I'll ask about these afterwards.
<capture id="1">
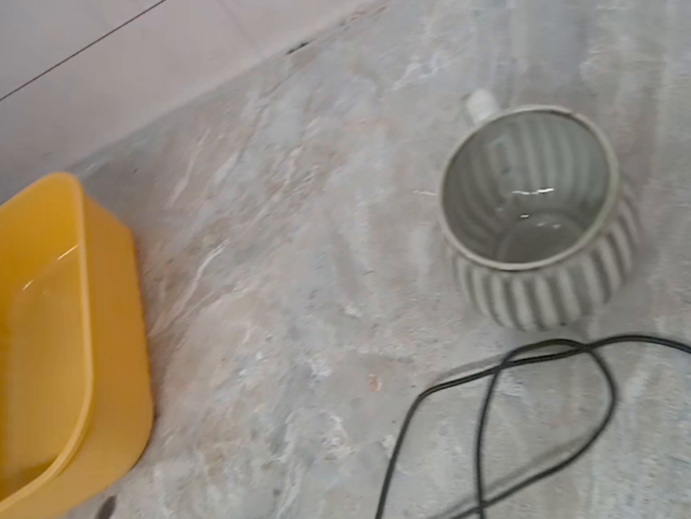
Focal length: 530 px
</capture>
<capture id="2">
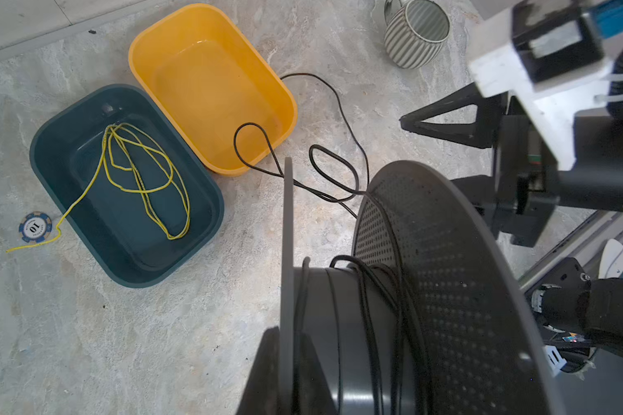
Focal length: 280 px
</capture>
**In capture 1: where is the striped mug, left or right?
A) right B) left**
A

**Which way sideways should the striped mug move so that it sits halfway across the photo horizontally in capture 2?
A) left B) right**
A

